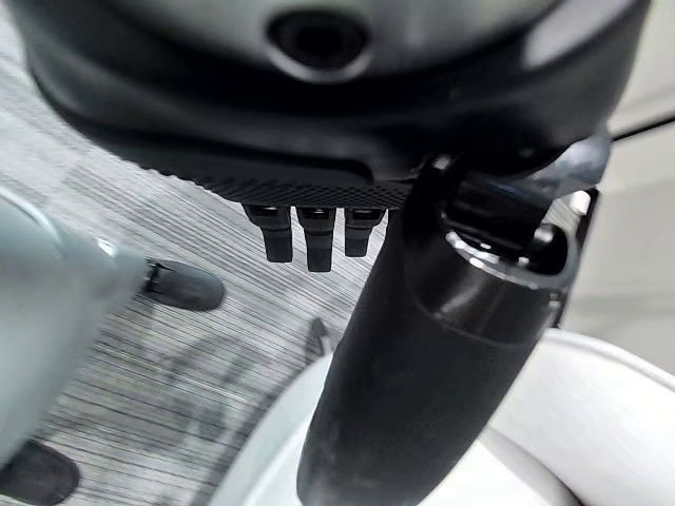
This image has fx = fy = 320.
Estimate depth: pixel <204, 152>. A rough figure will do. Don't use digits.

Fifty-nine millimetres

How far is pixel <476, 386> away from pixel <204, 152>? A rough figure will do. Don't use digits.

Seventy-six millimetres

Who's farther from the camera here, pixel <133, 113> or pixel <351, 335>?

Pixel <351, 335>

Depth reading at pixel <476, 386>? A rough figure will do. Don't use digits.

Seventy-four millimetres

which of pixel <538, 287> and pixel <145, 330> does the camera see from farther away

Pixel <145, 330>

